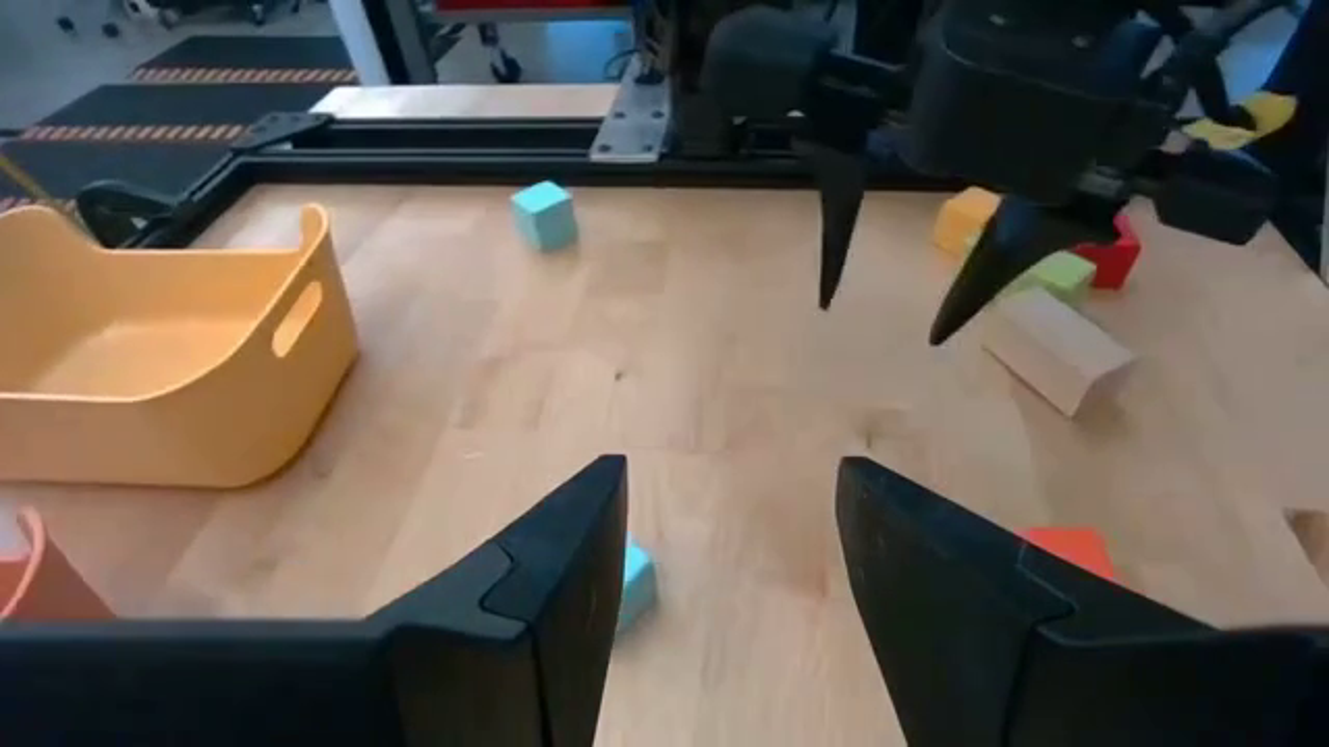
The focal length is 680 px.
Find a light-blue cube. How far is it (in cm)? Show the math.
Location: (543, 204)
Opposite edges: (538, 185), (551, 250)
Size in pixels = √((551 − 538)² + (250 − 185)²) = 66 px
True size ≈ 4.3 cm
Distance = focal length × true size ÷ size in pixels = 680 × 4.3 ÷ 66 = 44.3 cm
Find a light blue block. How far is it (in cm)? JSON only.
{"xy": [644, 582], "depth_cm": 25.4}
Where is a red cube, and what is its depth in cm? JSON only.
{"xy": [1118, 266], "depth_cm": 37.3}
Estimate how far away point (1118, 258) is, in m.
0.370
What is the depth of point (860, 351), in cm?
35.9
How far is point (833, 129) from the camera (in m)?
0.236
